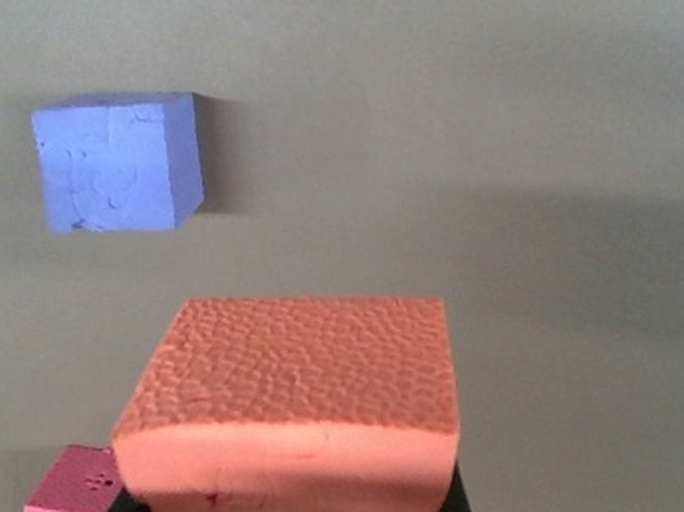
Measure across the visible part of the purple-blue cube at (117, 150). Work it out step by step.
True size ≈ 6.3 cm
Edges: (115, 96), (121, 231)
Size in pixels = √((121 − 115)² + (231 − 96)²) = 135 px
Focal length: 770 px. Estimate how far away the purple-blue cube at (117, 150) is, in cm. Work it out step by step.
Distance = focal length × true size / size in pixels = 770 × 6.3 / 135 = 35.9 cm
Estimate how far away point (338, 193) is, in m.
0.411
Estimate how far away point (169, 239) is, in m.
0.424
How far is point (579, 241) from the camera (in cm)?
41.0
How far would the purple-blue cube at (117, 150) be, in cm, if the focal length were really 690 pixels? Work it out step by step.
Distance = focal length × true size / size in pixels = 690 × 6.3 / 135 = 32.2 cm
